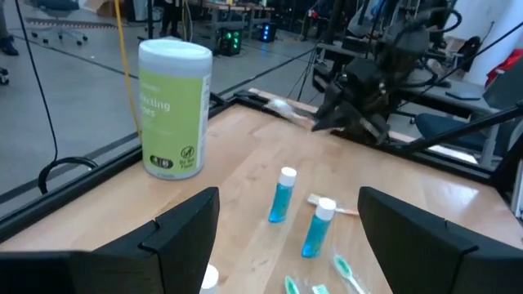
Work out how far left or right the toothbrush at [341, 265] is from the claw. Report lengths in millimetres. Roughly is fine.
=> 95 mm right
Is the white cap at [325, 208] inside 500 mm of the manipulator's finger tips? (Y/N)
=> Y
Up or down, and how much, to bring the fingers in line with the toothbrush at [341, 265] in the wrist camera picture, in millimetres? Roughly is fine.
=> 215 mm down
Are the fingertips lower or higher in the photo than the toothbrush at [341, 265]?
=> higher
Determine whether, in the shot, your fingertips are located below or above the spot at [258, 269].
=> above
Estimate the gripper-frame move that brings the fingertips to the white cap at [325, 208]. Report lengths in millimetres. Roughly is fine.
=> 67 mm right; 127 mm down; 190 mm forward
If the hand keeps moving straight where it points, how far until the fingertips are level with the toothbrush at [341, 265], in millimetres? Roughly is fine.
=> 186 mm
